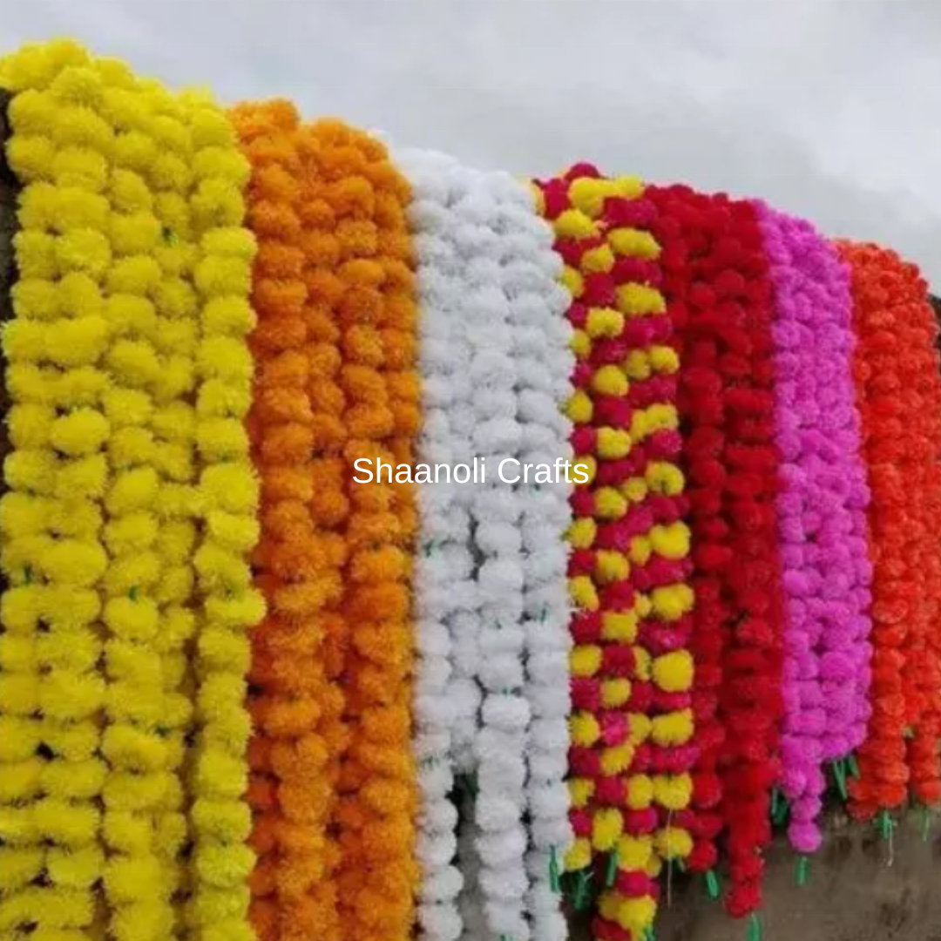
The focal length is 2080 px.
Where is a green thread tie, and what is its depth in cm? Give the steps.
Position in the image: (887, 833)
Endpoints: (883, 809), (891, 863)
Apparent span = sqrt((891 - 883)^2 + (863 - 809)^2) = 55 px
Real span ≈ 10.2 cm
Depth = focal length * real span / apparent span = 2080 * 10.2 / 55 = 385.7 cm
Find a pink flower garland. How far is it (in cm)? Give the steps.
Position in the image: (815, 517)
Endpoints: (811, 226), (815, 847)
Apparent span = sqrt((815 - 811)^2 + (847 - 226)^2) = 621 px
Real span ≈ 109.1 cm
Depth = focal length * real span / apparent span = 2080 * 109.1 / 621 = 365.4 cm
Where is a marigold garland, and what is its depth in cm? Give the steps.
Position in the image: (727, 519)
Endpoints: (716, 198), (744, 909)
Apparent span = sqrt((744 - 716)^2 + (909 - 198)^2) = 712 px
Real span ≈ 119.7 cm
Depth = focal length * real span / apparent span = 2080 * 119.7 / 712 = 349.7 cm
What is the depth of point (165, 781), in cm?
286.8
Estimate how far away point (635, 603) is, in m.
3.335
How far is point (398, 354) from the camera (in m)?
3.125
